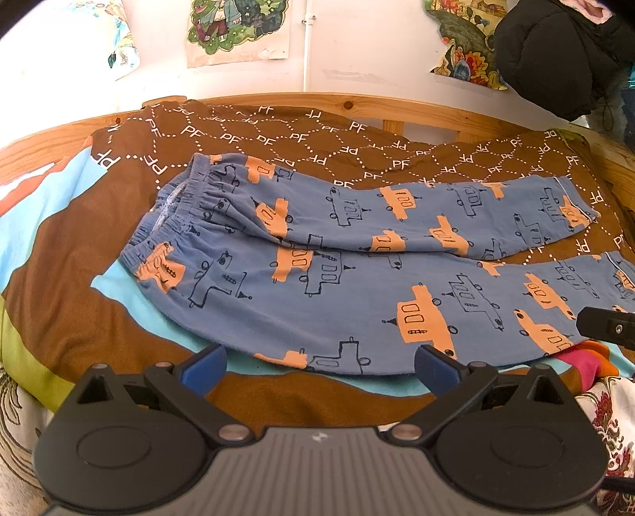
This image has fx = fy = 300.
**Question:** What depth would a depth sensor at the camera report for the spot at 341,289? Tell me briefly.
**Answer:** Approximately 27.1 centimetres.

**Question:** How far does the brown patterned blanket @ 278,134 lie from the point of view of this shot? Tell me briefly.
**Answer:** That's 49.1 centimetres.

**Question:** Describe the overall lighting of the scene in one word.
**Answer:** Bright

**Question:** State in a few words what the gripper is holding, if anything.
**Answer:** Nothing, it's empty

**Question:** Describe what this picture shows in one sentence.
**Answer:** A black and grey gripper is in front of blue-grey pants with orange and blue animal-like figures, laid out on a colourful brown patterned blanket near a wooden rail.

